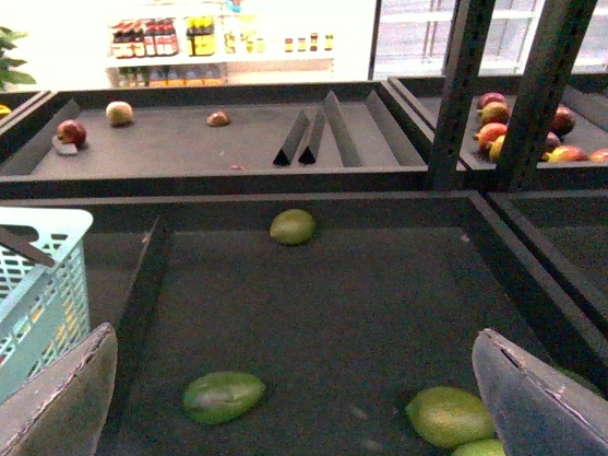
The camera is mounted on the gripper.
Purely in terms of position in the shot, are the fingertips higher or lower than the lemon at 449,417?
In the shot, the fingertips appear higher than the lemon at 449,417.
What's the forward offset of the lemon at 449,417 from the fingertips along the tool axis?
Approx. 23.1 cm.
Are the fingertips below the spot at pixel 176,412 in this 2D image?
No.
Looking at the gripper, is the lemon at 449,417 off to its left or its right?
Right, I think.
